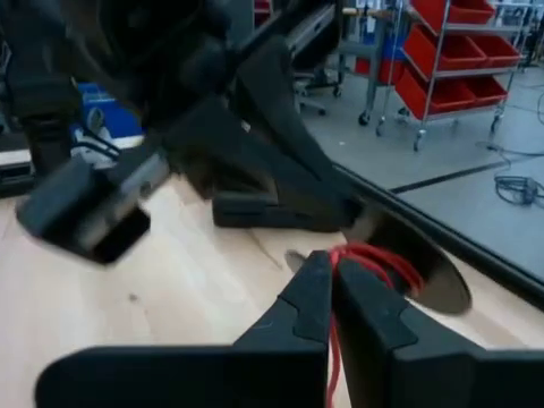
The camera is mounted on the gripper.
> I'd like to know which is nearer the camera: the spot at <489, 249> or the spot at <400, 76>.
the spot at <489, 249>
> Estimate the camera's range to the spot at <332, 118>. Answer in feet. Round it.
11 feet
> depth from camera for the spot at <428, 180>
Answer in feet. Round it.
8 feet
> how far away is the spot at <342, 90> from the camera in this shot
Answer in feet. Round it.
13 feet
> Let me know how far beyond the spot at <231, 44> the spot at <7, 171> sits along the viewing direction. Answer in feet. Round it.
1 foot
